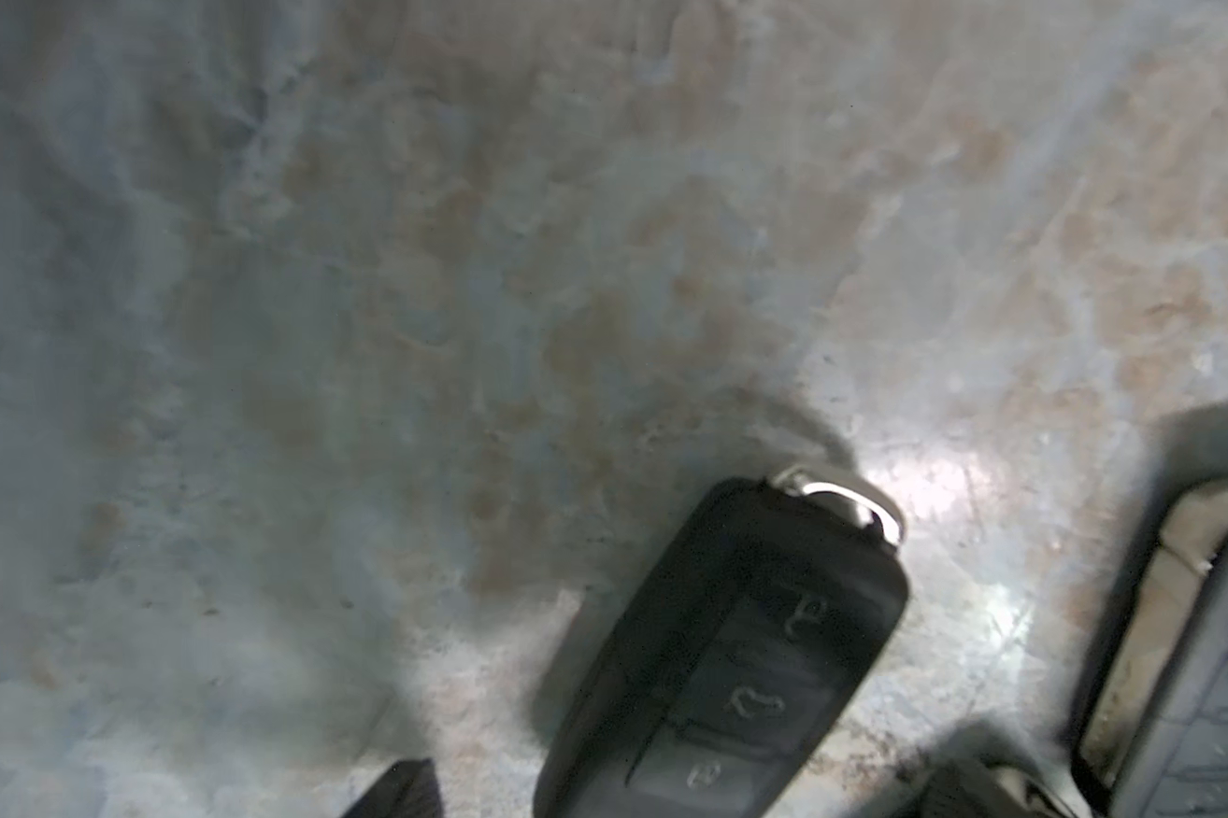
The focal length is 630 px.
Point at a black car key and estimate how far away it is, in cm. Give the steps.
Location: (721, 684)
Endpoints: (624, 612), (818, 744)
Size in pixels = sqrt((818 - 624)**2 + (744 - 612)**2) = 235 px
Physical size ~ 3.3 cm
Depth = focal length * physical size / size in pixels = 630 * 3.3 / 235 = 8.8 cm
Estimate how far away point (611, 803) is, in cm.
9.2
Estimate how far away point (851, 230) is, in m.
0.079
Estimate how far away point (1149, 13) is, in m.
0.073
